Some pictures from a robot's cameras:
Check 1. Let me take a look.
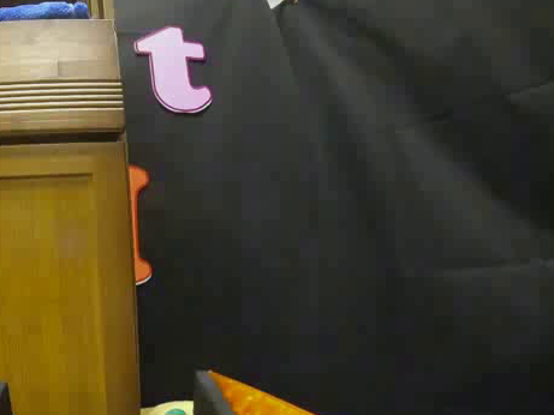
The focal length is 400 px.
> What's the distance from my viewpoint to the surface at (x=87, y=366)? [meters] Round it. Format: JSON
{"answer_m": 0.35}
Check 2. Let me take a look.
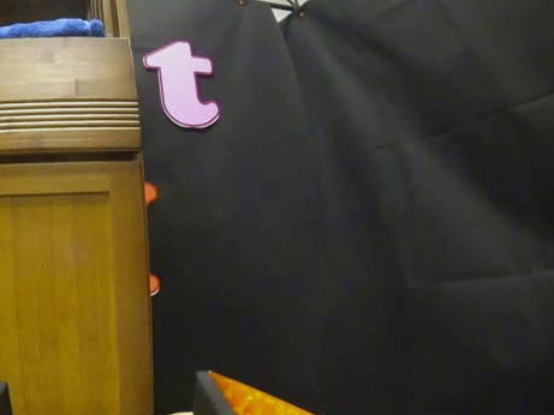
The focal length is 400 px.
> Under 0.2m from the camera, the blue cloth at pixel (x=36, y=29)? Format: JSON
{"answer": false}
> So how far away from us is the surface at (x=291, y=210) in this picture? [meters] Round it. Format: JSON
{"answer_m": 1.16}
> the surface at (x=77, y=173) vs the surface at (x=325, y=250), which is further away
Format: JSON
{"answer": "surface at (x=325, y=250)"}
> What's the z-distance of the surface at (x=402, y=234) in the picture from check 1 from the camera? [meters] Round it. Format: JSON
{"answer_m": 0.98}
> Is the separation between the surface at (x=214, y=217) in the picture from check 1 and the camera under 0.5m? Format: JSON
{"answer": false}
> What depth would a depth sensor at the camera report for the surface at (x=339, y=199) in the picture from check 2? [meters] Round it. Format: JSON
{"answer_m": 1.09}
